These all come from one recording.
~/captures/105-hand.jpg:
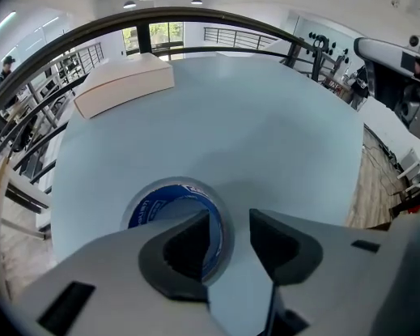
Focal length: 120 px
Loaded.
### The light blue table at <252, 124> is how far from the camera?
21.3 cm or so.

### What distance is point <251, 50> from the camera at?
It's 64.0 cm away.

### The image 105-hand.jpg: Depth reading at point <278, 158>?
The camera is 17.4 cm from point <278, 158>.

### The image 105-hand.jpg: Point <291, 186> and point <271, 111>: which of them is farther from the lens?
The more distant is point <271, 111>.

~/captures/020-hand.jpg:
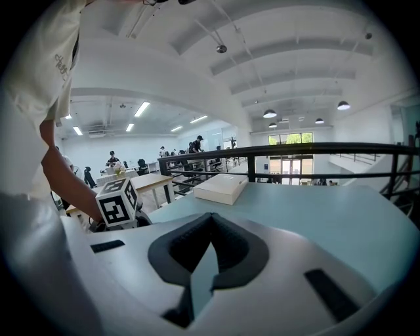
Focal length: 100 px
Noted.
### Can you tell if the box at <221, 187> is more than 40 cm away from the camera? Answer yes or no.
Yes.

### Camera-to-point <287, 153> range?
It's about 58.8 cm away.

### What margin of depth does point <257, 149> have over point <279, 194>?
I'd say 25.2 cm.

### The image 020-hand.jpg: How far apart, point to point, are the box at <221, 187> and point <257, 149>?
Around 41.7 cm.

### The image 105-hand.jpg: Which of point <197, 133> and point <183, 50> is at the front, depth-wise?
Point <197, 133> is closer to the camera.

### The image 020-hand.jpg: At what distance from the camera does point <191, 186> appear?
126.6 cm.

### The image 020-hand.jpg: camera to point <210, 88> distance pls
Around 271.0 cm.

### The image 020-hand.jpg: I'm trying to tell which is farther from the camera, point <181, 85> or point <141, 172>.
Point <141, 172>, it's more distant.

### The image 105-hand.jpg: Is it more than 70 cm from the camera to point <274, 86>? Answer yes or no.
No.

